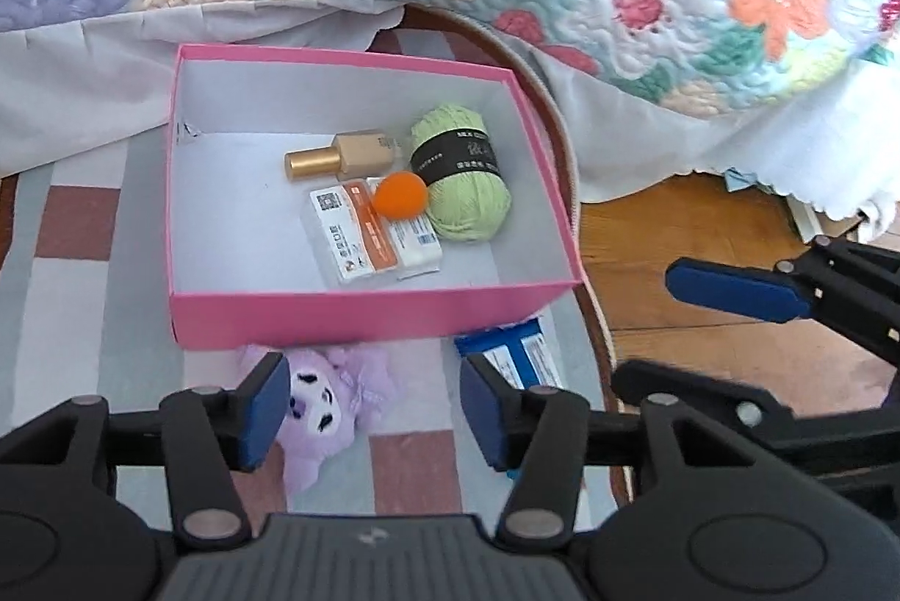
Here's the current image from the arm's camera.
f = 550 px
Input: If the robot collected items in top-down order as shown in the photo, which of the orange egg-shaped sponge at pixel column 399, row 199 or the purple plush toy would be collected later?
Output: The purple plush toy
Input: Measuring sideways from the pink box at pixel column 244, row 269, which edge of the frame, left or right, could a ruler reach only in the longest distance?
Output: Right
